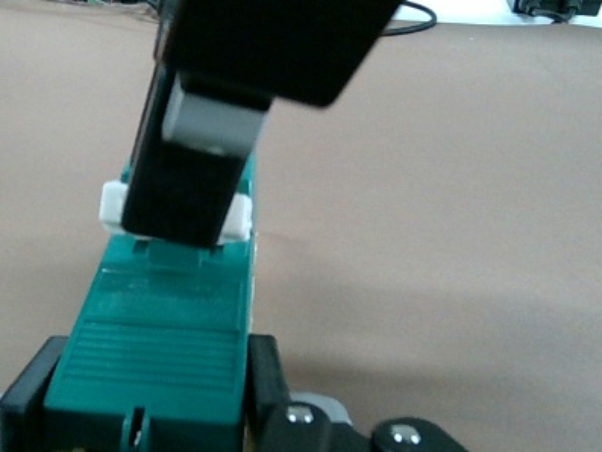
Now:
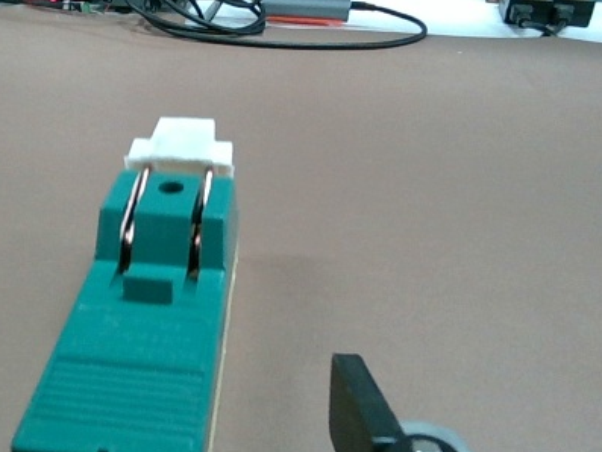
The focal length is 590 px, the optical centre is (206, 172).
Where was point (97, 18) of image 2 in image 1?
[103, 9]
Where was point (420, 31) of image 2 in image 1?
[430, 19]
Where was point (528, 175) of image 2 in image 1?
[548, 153]
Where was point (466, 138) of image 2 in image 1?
[482, 119]
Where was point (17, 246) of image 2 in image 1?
[33, 222]
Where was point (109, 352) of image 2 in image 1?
[139, 314]
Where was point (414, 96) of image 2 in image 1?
[427, 79]
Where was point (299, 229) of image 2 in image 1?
[319, 205]
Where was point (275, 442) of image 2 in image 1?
hidden
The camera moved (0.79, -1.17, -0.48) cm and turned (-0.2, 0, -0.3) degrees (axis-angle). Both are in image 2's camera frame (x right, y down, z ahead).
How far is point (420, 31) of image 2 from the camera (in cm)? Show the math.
In image 1: (430, 19)
Lens distortion: small
With the camera's turn undone = (430, 19) rotated by (0.2, 0, 0.3) degrees = (431, 18)
Disparity in y = 18 - 31 = -13 px
Pixels from centre = 18 - 172 = -154 px
Depth = (focal length * move down - pixels from centre * move ahead) / disparity = (590 * (-1.17) - (-154) * (-0.48)) / (-13) = (-690.3 - 73.92) / (-13) = -764.22 / (-13) = 58.8 cm
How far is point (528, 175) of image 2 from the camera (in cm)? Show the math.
In image 1: (548, 153)
Lens distortion: small
With the camera's turn undone = (548, 153) rotated by (0.2, 0, 0.3) degrees = (548, 153)
Disparity in y = 153 - 175 = -22 px
Pixels from centre = 153 - 172 = -19 px
Depth = (focal length * move down - pixels from centre * move ahead) / disparity = (590 * (-1.17) - (-19) * (-0.48)) / (-22) = (-690.3 - 9.12) / (-22) = -699.42 / (-22) = 31.8 cm
